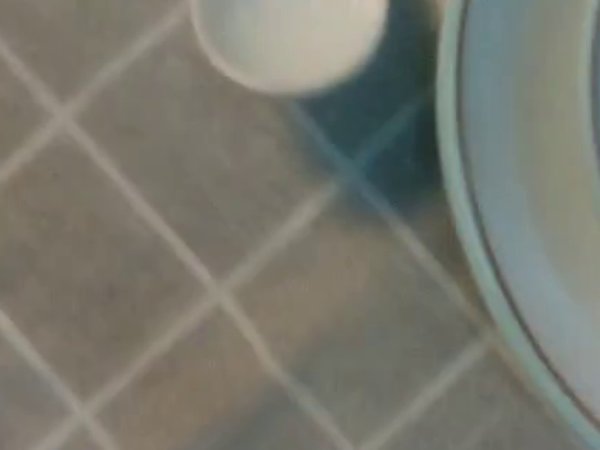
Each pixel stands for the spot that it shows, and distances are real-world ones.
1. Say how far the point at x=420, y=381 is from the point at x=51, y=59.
about 10.4 centimetres
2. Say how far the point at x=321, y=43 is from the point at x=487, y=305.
about 6.5 centimetres
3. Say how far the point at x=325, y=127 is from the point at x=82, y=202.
about 5.4 centimetres
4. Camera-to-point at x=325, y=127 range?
about 27.7 centimetres
